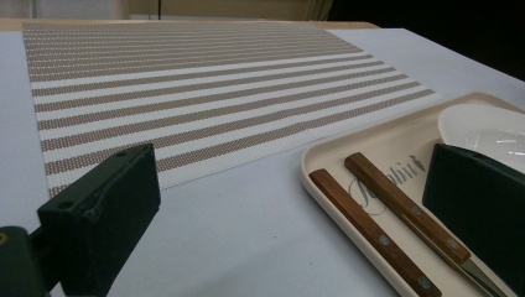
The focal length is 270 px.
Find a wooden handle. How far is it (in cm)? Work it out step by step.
Position in the image: (425, 227)
Opposite edges: (399, 217), (412, 202)
Span in pixels = sqrt((412 - 399)**2 + (217 - 202)**2) = 20 px
True span ~ 1.4 cm
Depth = focal length * true span / span in pixels = 270 * 1.4 / 20 = 18.9 cm
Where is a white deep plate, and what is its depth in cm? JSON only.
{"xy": [479, 128], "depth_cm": 26.9}
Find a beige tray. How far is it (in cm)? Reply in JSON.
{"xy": [396, 142], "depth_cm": 26.1}
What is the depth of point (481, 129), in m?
0.268
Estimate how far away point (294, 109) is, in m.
0.274
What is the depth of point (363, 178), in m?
0.205
